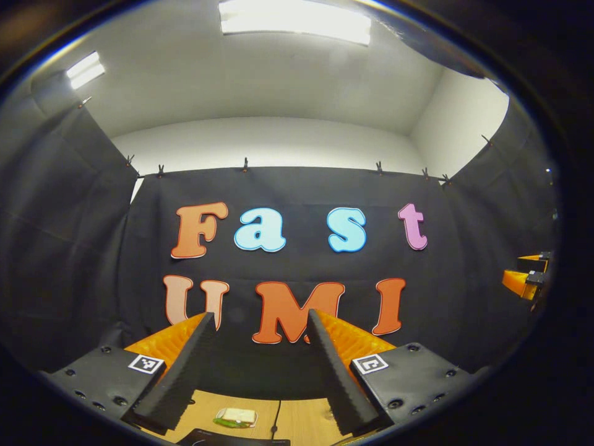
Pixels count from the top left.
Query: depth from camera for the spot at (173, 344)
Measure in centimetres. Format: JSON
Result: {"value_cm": 7.3}
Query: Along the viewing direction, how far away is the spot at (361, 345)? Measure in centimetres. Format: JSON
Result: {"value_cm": 8.5}
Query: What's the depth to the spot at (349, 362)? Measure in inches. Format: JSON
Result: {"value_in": 2.8}
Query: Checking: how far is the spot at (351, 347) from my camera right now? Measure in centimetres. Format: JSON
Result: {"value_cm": 8.6}
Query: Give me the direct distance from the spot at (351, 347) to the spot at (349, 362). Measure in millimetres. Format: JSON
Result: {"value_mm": 14}
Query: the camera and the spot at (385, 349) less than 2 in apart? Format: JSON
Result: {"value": false}
